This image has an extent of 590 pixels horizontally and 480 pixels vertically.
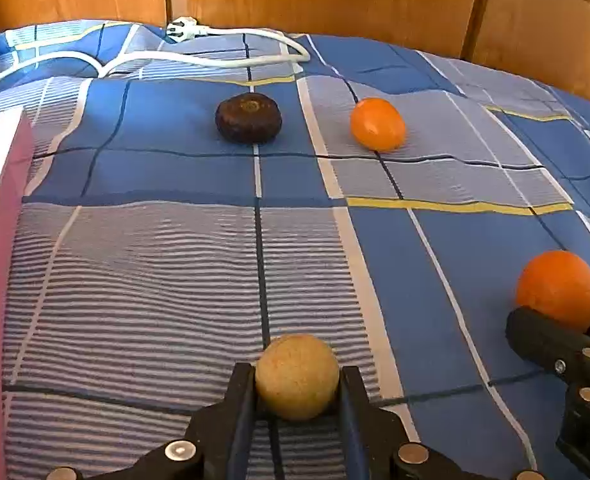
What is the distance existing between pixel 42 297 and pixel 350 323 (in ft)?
0.411

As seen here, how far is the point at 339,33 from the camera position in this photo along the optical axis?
0.444 meters

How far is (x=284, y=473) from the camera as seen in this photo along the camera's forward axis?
0.100 meters

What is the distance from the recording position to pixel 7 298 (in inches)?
5.20

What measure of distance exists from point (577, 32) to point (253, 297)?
0.660 m

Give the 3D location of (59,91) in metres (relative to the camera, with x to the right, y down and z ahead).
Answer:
(-0.184, -0.121, 0.254)

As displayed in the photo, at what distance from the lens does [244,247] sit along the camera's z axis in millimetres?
171

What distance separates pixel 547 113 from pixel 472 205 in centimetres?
27.0

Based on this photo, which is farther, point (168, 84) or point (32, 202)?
point (168, 84)

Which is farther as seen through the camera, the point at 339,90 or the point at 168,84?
the point at 339,90

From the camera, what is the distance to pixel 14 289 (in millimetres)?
136

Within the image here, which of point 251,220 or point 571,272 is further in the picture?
point 251,220

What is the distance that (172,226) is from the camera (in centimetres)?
17.6

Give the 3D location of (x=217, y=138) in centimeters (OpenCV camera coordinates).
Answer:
(-4.8, -6.4, 23.9)

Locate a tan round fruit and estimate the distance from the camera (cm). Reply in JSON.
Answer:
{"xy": [297, 376], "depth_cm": 10.6}

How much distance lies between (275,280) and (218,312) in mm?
27

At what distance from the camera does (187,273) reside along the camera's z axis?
0.156 meters

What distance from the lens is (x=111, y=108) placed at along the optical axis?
0.828ft
